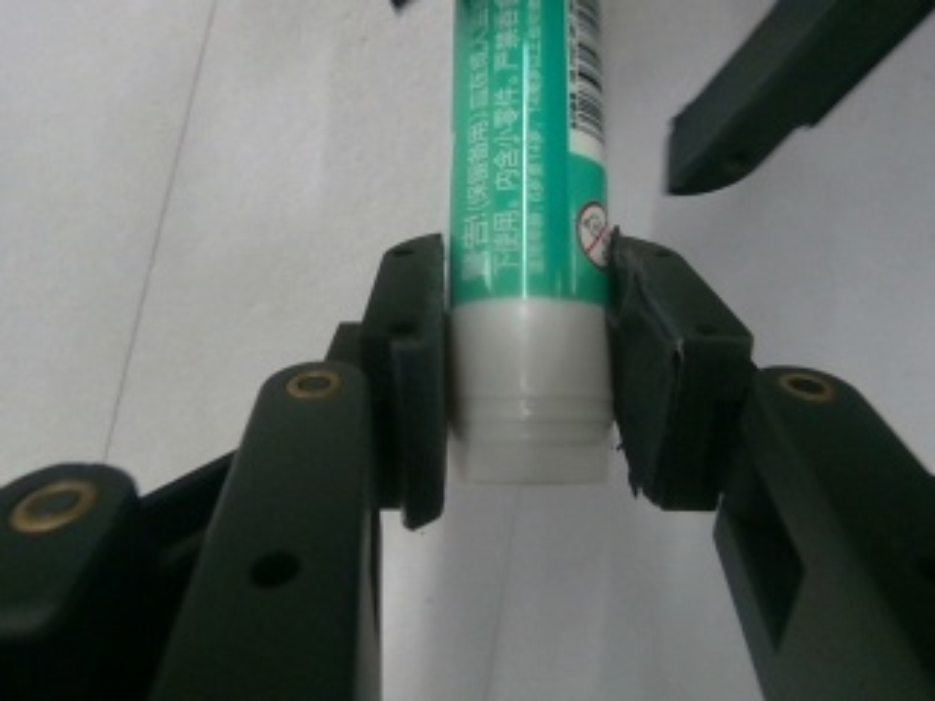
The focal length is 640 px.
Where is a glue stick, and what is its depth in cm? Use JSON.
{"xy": [530, 229], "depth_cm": 8.1}
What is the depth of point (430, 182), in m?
0.153
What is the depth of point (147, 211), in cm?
14.6
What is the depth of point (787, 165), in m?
0.162
